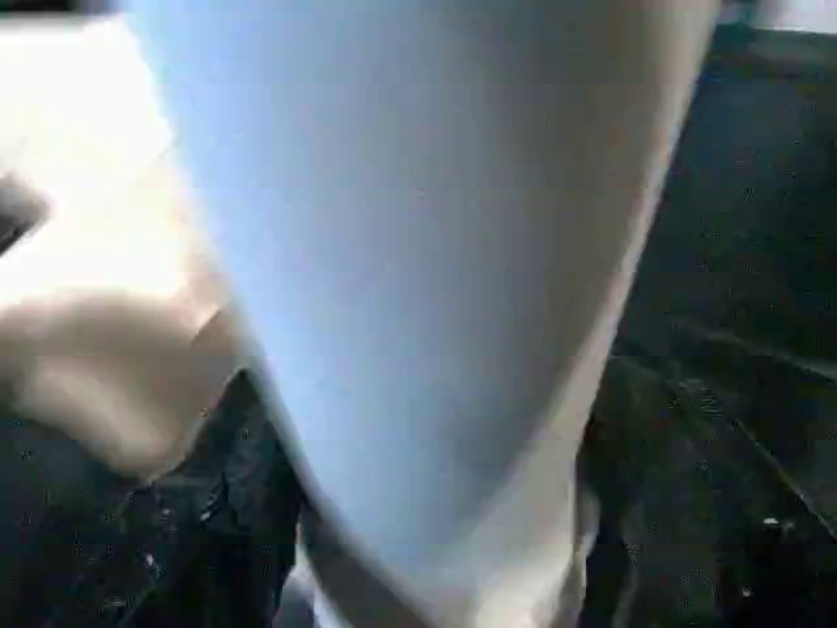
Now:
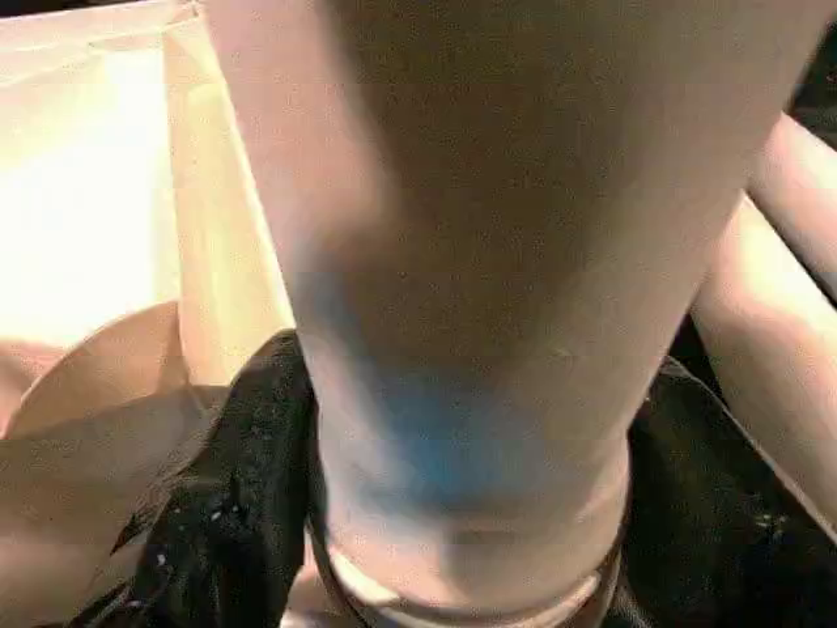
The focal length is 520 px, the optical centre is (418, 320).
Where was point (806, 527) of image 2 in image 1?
on the gripper
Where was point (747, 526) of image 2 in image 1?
on the gripper
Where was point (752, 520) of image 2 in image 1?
on the gripper
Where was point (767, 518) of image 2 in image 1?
on the gripper
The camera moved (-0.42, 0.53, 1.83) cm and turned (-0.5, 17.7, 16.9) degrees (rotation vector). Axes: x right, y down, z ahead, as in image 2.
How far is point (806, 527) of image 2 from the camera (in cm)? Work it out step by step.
In image 1: it moves with the camera, so can't triangulate
Estimated depth ≈ 5.7 cm
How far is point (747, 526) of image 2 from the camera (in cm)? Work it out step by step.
In image 1: it moves with the camera, so can't triangulate
Estimated depth ≈ 6.0 cm
